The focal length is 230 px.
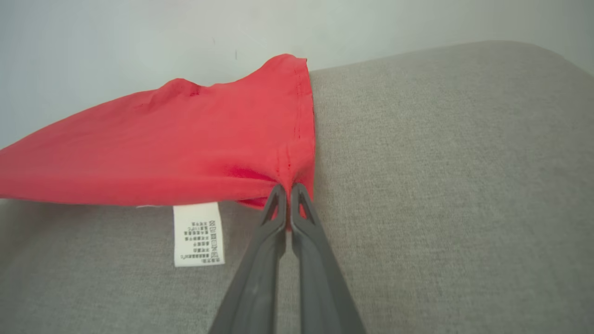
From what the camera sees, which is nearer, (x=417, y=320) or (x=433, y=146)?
(x=417, y=320)

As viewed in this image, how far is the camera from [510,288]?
112mm

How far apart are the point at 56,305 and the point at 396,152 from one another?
29.4cm

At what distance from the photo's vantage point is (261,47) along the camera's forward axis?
453 mm

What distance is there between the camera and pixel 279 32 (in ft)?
1.407

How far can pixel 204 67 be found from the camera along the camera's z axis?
19.41 inches

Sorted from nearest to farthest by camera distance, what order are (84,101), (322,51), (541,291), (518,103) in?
(541,291) → (518,103) → (322,51) → (84,101)

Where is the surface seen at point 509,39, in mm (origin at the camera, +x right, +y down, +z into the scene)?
(392, -268, 393)

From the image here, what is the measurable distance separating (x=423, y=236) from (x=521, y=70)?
0.240 m

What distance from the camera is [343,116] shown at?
0.226m

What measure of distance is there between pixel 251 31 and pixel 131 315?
479mm

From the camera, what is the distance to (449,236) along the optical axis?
0.134 metres

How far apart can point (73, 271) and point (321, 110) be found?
0.882ft

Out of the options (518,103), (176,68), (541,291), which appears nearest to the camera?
(541,291)

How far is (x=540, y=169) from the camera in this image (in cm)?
14.8

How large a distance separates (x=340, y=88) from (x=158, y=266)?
0.254 meters

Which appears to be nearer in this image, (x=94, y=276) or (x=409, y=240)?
(x=409, y=240)

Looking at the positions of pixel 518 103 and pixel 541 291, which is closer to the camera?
pixel 541 291

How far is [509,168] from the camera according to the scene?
6.05 inches

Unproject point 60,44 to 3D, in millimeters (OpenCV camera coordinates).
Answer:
(-535, -316, 472)

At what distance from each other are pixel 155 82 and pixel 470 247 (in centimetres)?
65.3

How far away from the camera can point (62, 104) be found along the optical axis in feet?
1.953

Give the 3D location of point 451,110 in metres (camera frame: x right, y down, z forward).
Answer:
(0.139, -0.068, 0.201)
